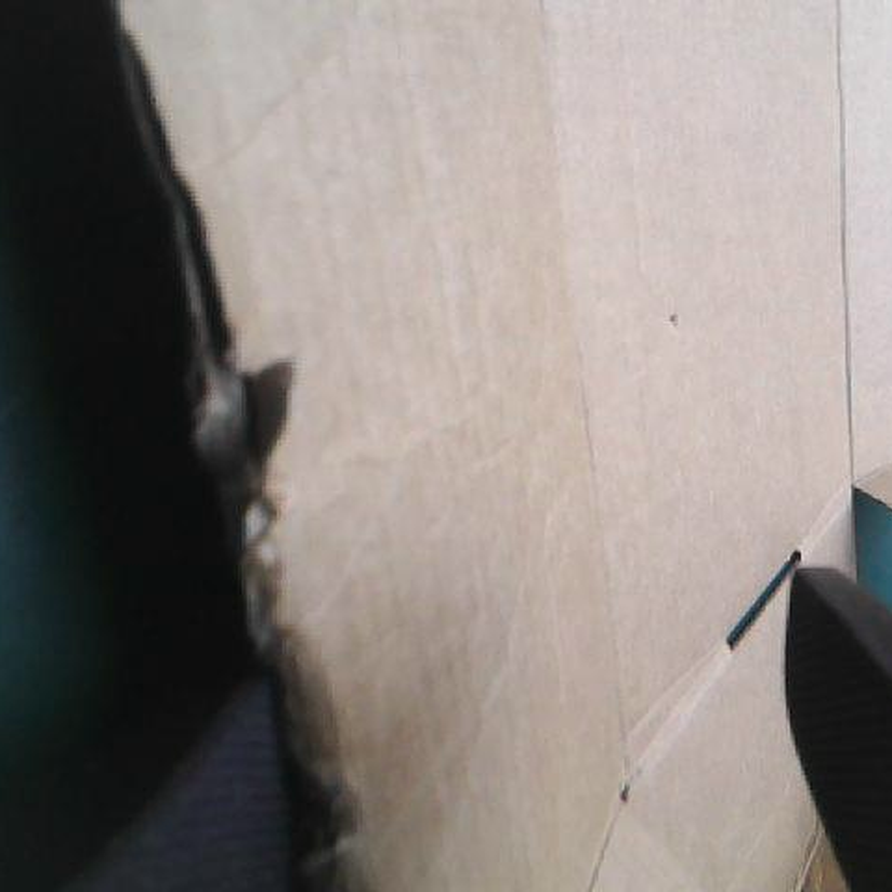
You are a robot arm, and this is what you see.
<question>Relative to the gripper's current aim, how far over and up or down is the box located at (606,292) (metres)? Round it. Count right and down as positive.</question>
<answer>[+0.01, -0.03]</answer>
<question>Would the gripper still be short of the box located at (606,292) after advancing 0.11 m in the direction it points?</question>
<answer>Nope.</answer>
